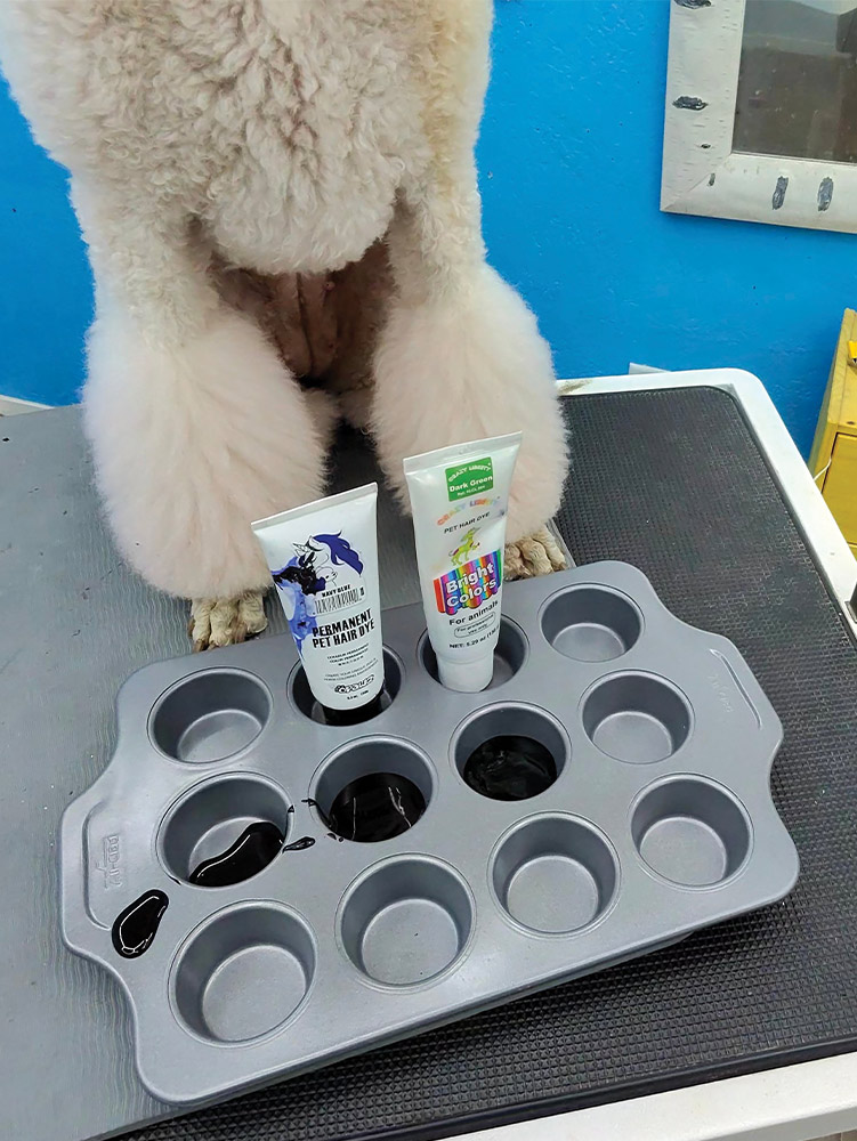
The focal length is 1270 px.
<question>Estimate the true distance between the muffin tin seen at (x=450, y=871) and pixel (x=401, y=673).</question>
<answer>12.5 cm</answer>
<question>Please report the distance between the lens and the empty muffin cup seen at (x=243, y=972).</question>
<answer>60.2 cm</answer>
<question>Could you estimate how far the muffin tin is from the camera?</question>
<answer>59.7 cm</answer>
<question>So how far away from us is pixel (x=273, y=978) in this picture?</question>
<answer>60.0 cm</answer>
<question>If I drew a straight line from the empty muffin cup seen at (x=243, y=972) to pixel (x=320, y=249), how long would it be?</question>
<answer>35.4 cm</answer>
